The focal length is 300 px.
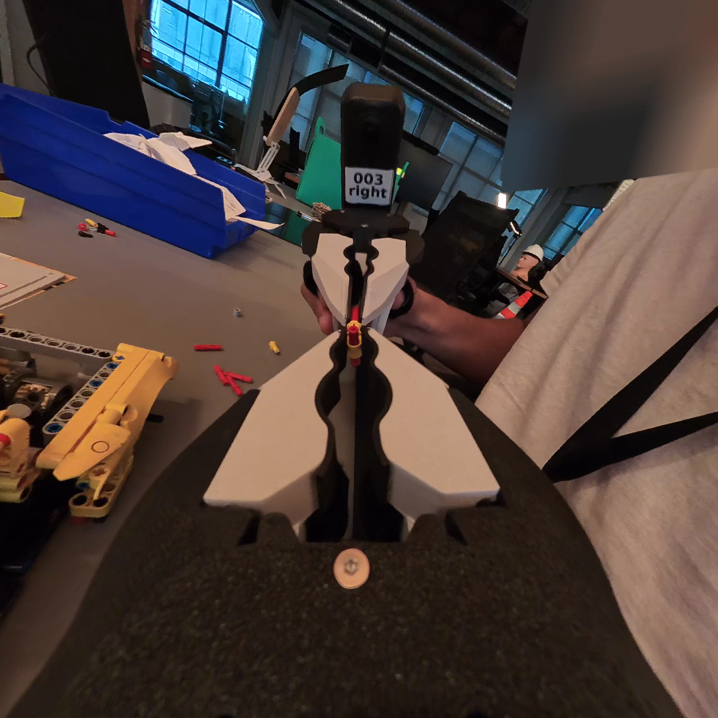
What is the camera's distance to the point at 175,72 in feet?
14.69

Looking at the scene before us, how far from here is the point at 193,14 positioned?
4.70 metres

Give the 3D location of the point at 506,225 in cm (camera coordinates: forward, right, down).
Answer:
(105.1, 51.5, -46.6)

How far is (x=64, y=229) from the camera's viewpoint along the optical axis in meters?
0.35

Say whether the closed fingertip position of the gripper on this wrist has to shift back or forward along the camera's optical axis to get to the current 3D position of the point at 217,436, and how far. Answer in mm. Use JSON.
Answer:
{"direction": "back", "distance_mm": 74}

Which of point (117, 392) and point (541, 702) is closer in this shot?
point (541, 702)

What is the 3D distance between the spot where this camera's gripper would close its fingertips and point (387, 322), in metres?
0.20

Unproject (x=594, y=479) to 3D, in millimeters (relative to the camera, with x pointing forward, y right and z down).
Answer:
(197, 155, 79)

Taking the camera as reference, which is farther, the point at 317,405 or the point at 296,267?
the point at 296,267

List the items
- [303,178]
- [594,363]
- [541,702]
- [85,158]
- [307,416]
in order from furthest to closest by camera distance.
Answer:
[303,178]
[85,158]
[594,363]
[307,416]
[541,702]

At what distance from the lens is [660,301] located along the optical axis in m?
0.21

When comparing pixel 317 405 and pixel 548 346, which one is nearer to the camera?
pixel 317 405

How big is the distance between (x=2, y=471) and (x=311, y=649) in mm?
142

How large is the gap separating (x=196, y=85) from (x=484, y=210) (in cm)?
604.5

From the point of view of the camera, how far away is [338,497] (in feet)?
0.70

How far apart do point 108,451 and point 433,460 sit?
0.472 feet

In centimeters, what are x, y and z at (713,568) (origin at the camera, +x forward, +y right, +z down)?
(13.7, 16.2, 9.5)

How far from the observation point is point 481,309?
3800 millimetres

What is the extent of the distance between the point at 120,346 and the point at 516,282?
3.67 m

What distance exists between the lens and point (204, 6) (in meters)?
4.71

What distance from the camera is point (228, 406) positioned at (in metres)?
0.24

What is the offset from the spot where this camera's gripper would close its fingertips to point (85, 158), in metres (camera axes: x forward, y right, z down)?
(0.223, -0.342, -0.235)

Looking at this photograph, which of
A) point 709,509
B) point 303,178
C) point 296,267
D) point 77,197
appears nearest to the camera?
point 709,509

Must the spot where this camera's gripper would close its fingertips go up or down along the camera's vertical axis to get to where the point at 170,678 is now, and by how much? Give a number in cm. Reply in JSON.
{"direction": "down", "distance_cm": 5.6}

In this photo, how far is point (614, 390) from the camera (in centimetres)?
21.2

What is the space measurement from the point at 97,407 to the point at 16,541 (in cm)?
5.7

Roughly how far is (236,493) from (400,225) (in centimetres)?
23.0
